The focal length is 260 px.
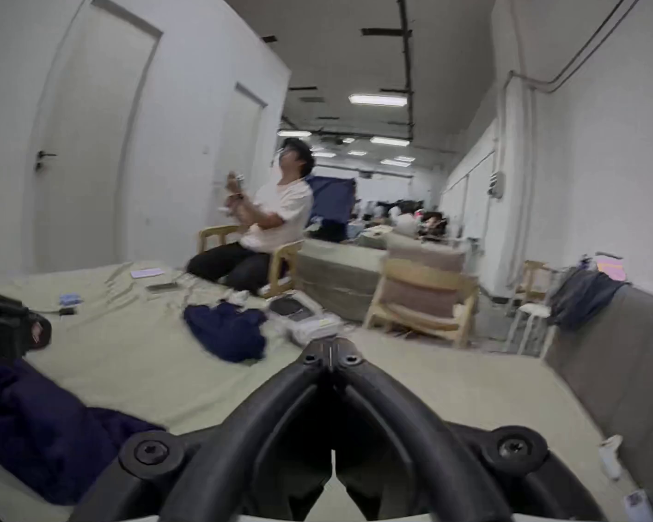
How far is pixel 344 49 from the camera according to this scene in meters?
5.296

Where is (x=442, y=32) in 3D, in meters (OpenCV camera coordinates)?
(2.509, -4.827, 3.781)

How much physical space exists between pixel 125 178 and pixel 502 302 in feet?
14.555

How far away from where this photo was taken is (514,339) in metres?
1.991

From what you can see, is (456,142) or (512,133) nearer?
(512,133)

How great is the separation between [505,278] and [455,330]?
2.459 metres

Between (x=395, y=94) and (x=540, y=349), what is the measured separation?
8.511m

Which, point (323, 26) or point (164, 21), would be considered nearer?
point (164, 21)

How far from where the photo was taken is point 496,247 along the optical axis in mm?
3213

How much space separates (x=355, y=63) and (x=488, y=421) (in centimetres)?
807.8

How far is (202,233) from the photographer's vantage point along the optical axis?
4.745 ft

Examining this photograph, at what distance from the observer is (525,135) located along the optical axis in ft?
8.517

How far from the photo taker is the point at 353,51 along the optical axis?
534.7 cm

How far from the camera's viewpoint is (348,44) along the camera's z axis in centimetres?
508.3

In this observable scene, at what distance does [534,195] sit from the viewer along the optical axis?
2674mm

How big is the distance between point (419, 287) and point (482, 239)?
11.408ft

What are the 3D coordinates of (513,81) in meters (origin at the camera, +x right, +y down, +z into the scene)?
(2.717, -2.478, 2.519)

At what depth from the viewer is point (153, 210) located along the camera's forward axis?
2.064m

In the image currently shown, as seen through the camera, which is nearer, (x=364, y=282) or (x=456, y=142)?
(x=364, y=282)

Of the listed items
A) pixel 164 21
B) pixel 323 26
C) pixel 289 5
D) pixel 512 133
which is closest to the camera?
pixel 164 21

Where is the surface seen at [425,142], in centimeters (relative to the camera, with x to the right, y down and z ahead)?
(320.8, -373.6, 743.4)

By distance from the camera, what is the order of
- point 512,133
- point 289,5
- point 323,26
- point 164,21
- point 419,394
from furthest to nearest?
point 323,26 > point 289,5 > point 512,133 > point 164,21 > point 419,394

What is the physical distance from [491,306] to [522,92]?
3.030 m
